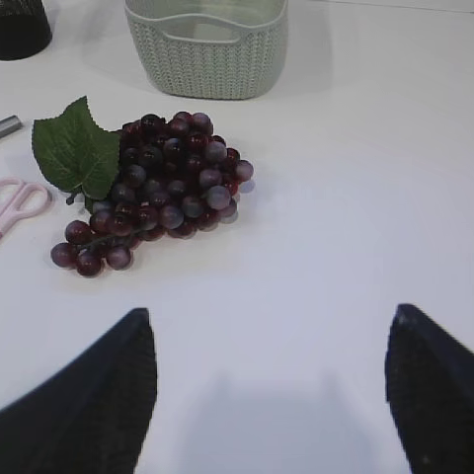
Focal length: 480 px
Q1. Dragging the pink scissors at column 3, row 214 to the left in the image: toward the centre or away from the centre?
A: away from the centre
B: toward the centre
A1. A

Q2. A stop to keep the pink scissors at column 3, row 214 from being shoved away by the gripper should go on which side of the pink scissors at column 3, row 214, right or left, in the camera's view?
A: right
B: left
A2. B

